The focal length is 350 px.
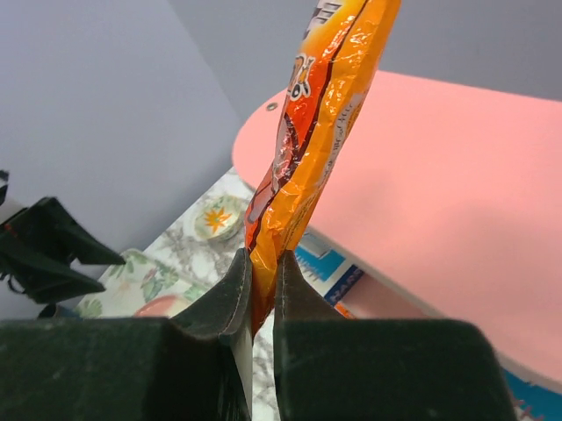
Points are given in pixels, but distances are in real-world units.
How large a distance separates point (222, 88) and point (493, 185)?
2.658 feet

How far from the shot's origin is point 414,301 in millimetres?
196

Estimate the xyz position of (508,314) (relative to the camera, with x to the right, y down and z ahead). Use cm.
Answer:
(11.2, 5.1, 16.9)

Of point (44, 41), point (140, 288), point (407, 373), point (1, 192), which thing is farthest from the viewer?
point (140, 288)

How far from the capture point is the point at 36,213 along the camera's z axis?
0.419 metres

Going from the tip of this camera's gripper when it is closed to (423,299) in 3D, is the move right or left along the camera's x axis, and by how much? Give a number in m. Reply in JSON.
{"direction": "right", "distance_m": 0.083}

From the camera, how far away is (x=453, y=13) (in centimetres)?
34.4

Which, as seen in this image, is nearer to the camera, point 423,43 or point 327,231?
point 327,231

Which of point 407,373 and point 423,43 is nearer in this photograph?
point 407,373

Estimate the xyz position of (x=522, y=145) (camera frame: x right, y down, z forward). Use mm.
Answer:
(160, -45, 228)

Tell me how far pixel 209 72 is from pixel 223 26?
208 mm

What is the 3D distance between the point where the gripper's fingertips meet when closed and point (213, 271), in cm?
63.7

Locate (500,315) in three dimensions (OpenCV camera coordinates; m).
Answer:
(0.108, 0.051, 0.170)

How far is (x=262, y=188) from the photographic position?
0.135 metres

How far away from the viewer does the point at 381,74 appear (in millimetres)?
342

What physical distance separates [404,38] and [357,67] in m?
0.357

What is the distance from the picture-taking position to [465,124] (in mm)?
259

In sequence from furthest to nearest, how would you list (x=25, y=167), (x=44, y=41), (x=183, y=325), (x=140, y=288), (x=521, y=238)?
(x=140, y=288)
(x=25, y=167)
(x=44, y=41)
(x=521, y=238)
(x=183, y=325)

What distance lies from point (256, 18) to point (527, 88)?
0.425 meters

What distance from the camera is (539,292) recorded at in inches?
6.66

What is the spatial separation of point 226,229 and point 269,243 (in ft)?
2.213

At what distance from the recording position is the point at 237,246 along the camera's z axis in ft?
2.555

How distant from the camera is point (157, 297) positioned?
0.765 meters

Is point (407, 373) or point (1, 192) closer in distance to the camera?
point (407, 373)

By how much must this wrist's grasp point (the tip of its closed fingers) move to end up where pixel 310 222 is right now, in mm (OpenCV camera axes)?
(26, -12, 106)

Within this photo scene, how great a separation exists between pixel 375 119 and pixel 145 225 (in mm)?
770

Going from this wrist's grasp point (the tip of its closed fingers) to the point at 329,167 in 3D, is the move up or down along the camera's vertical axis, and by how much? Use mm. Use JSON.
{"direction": "up", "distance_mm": 36}
